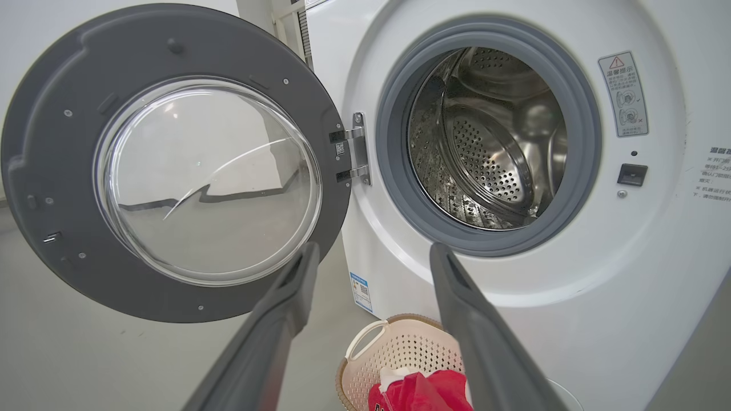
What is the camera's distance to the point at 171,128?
366 mm

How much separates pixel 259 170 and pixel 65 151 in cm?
22.6

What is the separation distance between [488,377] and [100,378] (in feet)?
3.39

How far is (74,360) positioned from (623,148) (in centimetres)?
130.3

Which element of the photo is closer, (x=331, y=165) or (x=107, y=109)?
(x=107, y=109)

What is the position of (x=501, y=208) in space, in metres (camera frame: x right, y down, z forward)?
(0.389, -0.059, 0.776)

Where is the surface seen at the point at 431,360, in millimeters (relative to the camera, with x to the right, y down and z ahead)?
(148, 282, 596)

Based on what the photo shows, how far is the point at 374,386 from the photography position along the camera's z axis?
56.8 cm

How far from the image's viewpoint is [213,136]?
394 mm

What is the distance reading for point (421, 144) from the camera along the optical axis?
0.76 m

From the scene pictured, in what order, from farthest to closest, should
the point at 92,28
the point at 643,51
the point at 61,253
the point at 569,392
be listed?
the point at 569,392
the point at 61,253
the point at 92,28
the point at 643,51

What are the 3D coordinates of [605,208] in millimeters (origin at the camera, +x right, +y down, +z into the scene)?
(282, -24, 315)

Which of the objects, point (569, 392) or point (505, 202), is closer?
point (569, 392)

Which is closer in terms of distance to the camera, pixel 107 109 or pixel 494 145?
pixel 107 109

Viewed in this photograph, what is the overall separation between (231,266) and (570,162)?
1.668 feet

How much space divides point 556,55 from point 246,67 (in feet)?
1.28

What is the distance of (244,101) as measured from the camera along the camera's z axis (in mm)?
400

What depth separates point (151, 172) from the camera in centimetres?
36.9

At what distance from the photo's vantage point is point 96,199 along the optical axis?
0.35 m

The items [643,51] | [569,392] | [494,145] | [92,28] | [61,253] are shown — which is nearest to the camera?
[643,51]

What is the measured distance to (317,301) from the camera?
87.8cm

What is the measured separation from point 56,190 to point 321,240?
371 millimetres

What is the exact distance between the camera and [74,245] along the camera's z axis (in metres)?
0.35
